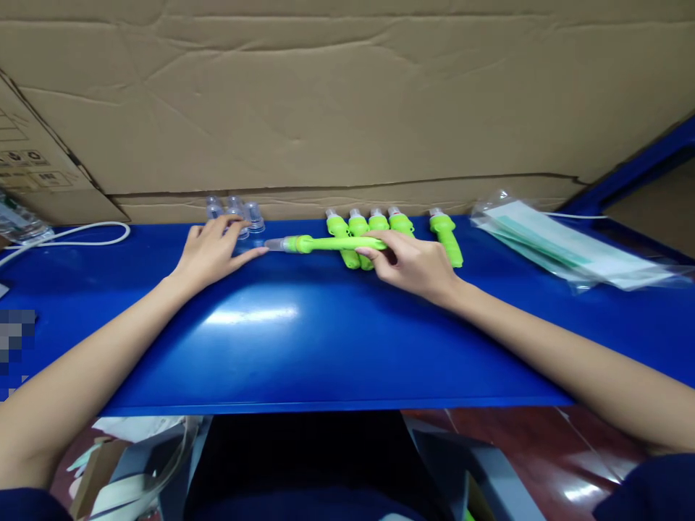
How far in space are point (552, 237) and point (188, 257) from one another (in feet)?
1.840

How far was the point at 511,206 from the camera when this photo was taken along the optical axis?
1.721 ft

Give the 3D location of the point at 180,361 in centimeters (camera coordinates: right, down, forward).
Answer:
(-17.9, 14.8, 21.0)

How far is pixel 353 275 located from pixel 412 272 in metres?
0.112

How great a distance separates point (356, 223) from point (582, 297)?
0.329 metres

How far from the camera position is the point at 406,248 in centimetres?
27.3

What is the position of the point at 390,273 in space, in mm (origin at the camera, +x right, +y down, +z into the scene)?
(45, 20, 293)

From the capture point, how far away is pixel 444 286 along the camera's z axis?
0.291 metres

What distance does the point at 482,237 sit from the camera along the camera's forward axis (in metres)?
0.516

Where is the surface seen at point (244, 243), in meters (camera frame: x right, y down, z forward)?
(-0.212, -0.047, 0.442)

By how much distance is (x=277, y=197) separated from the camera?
41.5 centimetres

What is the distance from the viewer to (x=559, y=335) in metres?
0.292

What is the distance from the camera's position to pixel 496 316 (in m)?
0.295

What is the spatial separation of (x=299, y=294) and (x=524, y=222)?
1.386ft

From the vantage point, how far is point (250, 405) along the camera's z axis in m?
0.213

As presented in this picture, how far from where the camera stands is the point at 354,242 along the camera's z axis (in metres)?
0.304

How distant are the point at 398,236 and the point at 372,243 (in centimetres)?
2.9

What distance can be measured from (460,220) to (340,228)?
25.5 cm
